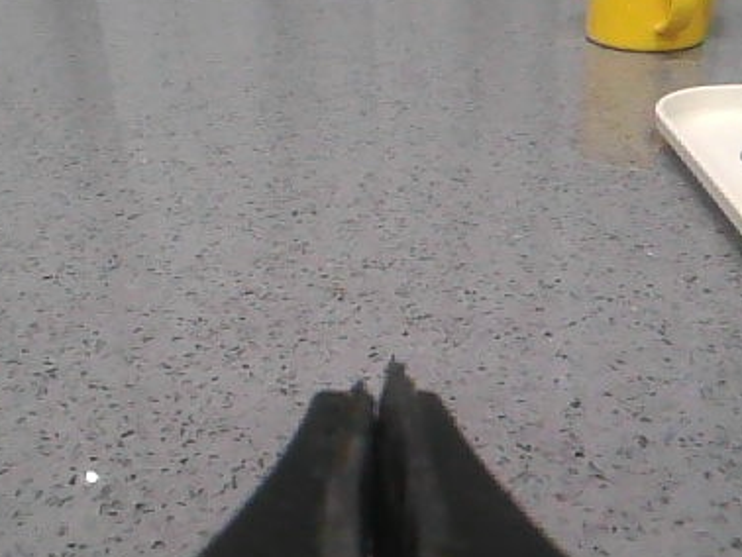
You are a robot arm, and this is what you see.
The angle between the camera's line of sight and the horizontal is 29°.
